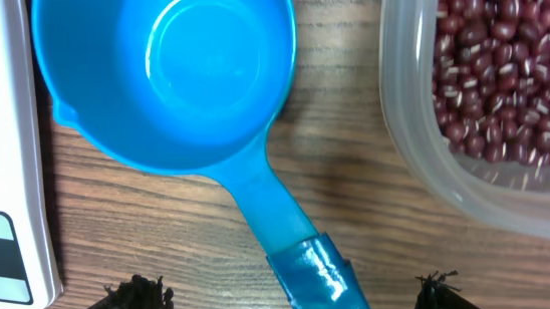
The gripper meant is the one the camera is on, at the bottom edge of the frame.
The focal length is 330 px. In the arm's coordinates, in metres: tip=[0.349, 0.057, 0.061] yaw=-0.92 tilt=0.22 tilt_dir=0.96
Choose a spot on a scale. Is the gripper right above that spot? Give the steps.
Scale: pixel (16, 277)
Going straight down, the gripper lands at: (294, 268)
Error right in the picture ≈ -0.143 m
Error up in the picture ≈ -0.032 m
Picture right, in the arm's axes = (cos(yaw), sin(yaw)) = (cos(-0.92), sin(-0.92)) = (0.606, -0.796)
Picture up, in the arm's axes = (-sin(yaw), cos(yaw)) = (0.796, 0.606)
Move = error right * picture right + error up * picture up = -0.143 * (0.606, -0.796) + (-0.032) * (0.796, 0.606) = (-0.112, 0.094) m
Target = tip + move = (0.349, 0.057) + (-0.112, 0.094) = (0.237, 0.151) m
Distance to move = sqrt((-0.112)^2 + 0.094^2) = 0.146 m
Lined up (within 0.02 m)? 0.146 >= 0.02, so no
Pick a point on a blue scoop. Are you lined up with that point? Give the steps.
Blue scoop: pixel (168, 70)
Going straight down, the gripper lands at: (294, 268)
Error right in the picture ≈ -0.061 m
Error up in the picture ≈ 0.070 m
Picture right, in the arm's axes = (cos(yaw), sin(yaw)) = (cos(-0.92), sin(-0.92)) = (0.606, -0.796)
Picture up, in the arm's axes = (-sin(yaw), cos(yaw)) = (0.796, 0.606)
Move = error right * picture right + error up * picture up = -0.061 * (0.606, -0.796) + 0.070 * (0.796, 0.606) = (0.019, 0.091) m
Target = tip + move = (0.349, 0.057) + (0.019, 0.091) = (0.368, 0.148) m
Distance to move = sqrt(0.019^2 + 0.091^2) = 0.093 m
Lined up (within 0.02 m)? 0.093 >= 0.02, so no
